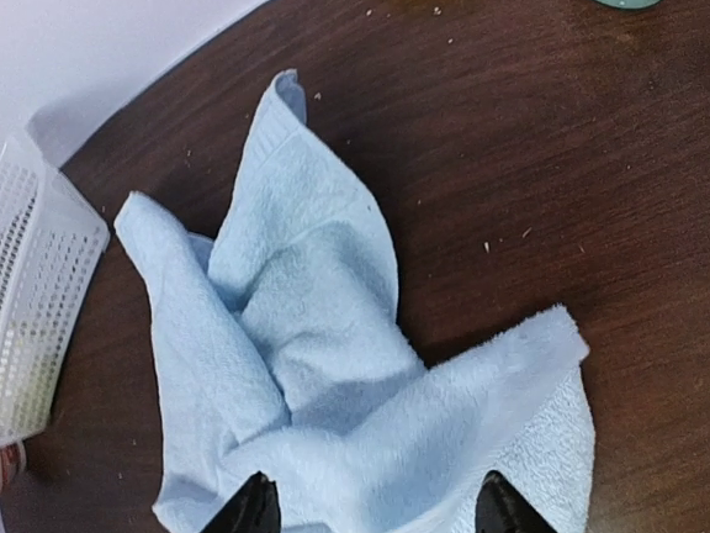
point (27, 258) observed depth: 11 inches
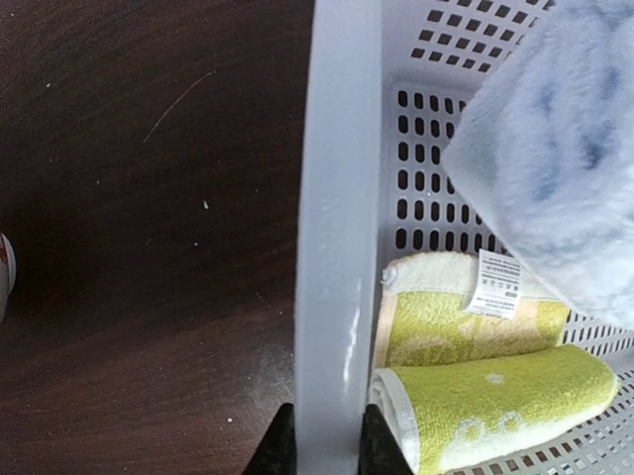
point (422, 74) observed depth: 6 inches
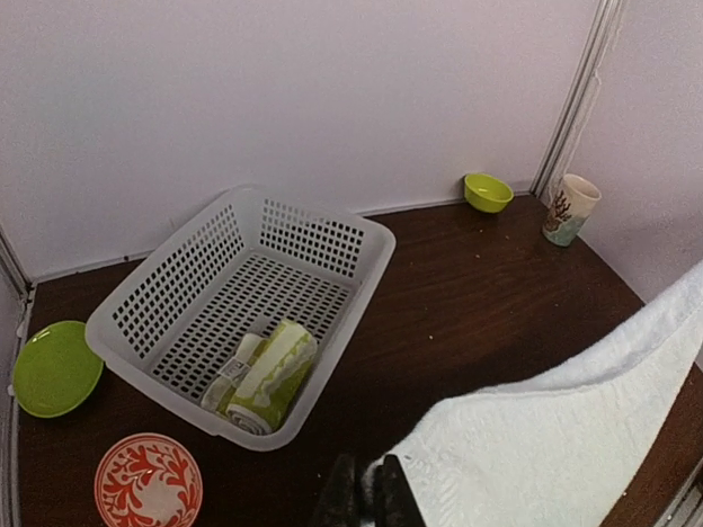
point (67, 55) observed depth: 14 inches
